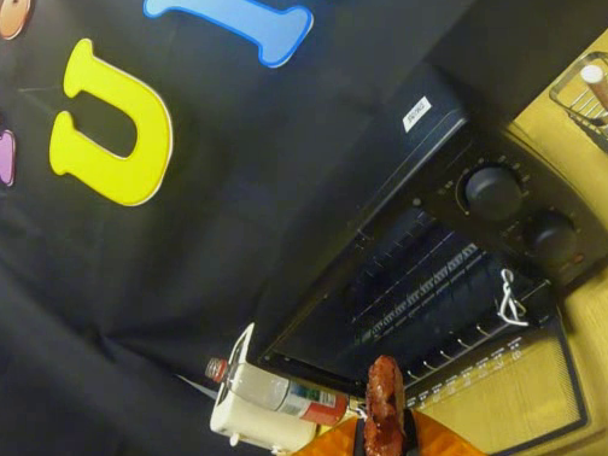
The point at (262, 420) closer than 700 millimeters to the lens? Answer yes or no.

yes

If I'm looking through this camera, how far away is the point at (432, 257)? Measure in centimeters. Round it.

40 centimeters

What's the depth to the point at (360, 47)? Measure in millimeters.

493 millimeters

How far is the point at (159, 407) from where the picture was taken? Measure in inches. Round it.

39 inches

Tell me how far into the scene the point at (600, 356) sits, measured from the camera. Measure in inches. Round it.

8 inches

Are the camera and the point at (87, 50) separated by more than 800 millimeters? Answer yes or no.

no

